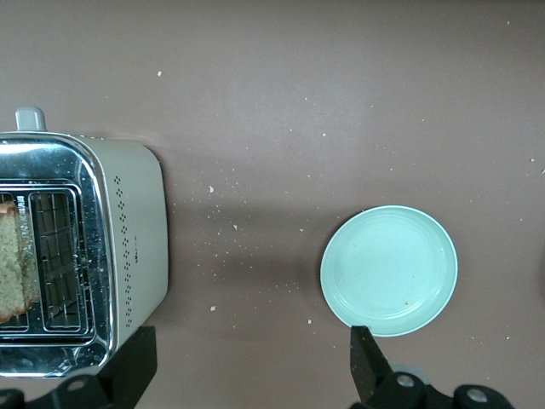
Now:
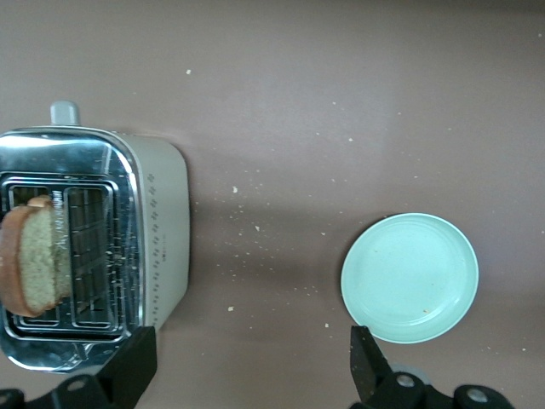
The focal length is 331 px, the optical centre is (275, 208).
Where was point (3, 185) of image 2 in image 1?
out of view
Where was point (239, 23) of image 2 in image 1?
[208, 23]
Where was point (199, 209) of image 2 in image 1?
[177, 210]
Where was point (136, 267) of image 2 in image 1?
[104, 270]
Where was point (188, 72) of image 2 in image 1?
[159, 73]
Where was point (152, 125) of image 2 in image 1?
[125, 128]
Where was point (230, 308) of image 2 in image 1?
[212, 308]
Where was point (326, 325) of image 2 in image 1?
[309, 322]
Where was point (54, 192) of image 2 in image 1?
[18, 198]
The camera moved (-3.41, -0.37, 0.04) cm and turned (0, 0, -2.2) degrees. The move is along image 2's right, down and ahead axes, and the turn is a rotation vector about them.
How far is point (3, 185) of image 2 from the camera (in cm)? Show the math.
Same point in image 1: out of view, so can't triangulate
Estimated depth ≈ 30.5 cm
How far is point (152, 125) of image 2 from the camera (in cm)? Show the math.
Same point in image 1: (125, 128)
Lens distortion: small
With the camera's turn undone = (125, 128) rotated by (0, 0, 2.2) degrees = (128, 122)
Shift in x = 128 - 152 = -24 px
Pixels from centre = 128 - 275 = -147 px
Depth = (focal length · move right - pixels from centre · move ahead) / shift = (331 · (-3.41) - (-147) · 0.04) / (-24) = (-1128.71 - (-5.88)) / (-24) = -1122.83 / (-24) = 46.8 cm
